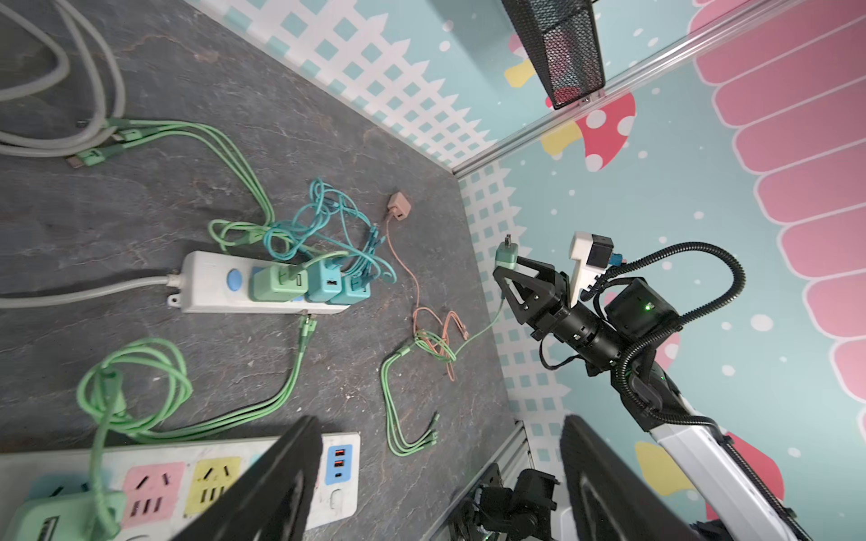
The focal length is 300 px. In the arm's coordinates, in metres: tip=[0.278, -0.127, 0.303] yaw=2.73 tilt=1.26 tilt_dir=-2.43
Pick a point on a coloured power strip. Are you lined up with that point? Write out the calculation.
Coloured power strip: at (172, 479)
Going straight down, the gripper lands at: (145, 457)
Gap right in the image ≈ 0.022 m
Gap up in the image ≈ -0.013 m
Image right, in the arm's axes = (cos(yaw), sin(yaw)) = (cos(2.73), sin(2.73)) = (-0.916, 0.400)
Image up, in the arm's axes = (-sin(yaw), cos(yaw)) = (-0.400, -0.916)
Move = gap right · image right + gap up · image up = 0.022 · (-0.916, 0.400) + (-0.013) · (-0.400, -0.916) = (-0.015, 0.021) m
New position = tip + move = (0.278, -0.127) + (-0.015, 0.021) = (0.263, -0.106) m
Length of the move = √((-0.015)² + 0.021²) = 0.026 m
Lined up (within 0.02 m)? 0.026 ≥ 0.02, so no
